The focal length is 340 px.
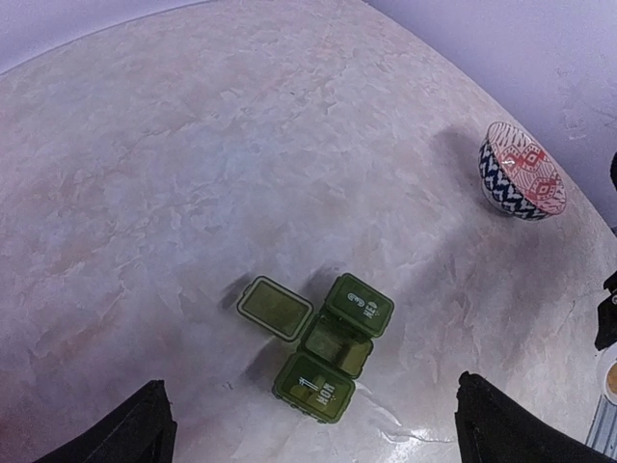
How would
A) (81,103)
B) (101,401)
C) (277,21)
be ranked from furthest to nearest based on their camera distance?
(277,21) → (81,103) → (101,401)

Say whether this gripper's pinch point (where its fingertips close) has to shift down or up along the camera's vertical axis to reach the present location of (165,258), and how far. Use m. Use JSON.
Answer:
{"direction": "up", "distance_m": 0.033}

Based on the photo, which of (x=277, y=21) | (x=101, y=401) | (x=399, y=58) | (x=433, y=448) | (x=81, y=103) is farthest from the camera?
(x=399, y=58)

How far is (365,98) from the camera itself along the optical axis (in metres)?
0.356

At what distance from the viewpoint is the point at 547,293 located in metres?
0.292

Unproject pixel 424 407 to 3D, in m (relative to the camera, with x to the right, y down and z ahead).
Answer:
(0.079, 0.121, 0.205)

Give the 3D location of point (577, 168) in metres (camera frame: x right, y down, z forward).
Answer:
(0.491, -0.117, 0.482)

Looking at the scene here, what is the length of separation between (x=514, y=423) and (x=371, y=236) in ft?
0.676

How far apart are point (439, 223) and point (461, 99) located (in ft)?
0.813

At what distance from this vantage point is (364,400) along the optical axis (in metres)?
0.199

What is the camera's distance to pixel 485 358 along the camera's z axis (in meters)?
0.236

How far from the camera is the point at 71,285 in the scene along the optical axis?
0.181 m

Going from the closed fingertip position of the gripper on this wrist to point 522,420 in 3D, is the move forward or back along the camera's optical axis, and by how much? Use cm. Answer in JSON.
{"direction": "back", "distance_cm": 3.2}

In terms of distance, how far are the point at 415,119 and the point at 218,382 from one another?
13.07 inches

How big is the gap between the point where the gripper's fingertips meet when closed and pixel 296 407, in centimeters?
8.6

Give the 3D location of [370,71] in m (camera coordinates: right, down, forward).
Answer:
(0.076, -0.200, 0.391)

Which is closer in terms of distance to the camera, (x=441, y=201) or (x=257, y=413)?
(x=257, y=413)

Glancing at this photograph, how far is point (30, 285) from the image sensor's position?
171 mm

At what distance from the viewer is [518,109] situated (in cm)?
51.9

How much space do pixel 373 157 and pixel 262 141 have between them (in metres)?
0.103

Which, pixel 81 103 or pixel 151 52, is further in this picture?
pixel 151 52

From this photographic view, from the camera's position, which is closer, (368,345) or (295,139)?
(368,345)

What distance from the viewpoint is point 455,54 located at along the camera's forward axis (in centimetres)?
54.8

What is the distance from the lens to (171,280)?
204mm

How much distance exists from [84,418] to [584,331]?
459 mm

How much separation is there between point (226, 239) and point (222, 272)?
2.4cm

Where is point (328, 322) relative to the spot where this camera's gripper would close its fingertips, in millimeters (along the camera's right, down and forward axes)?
(10, 4, 106)
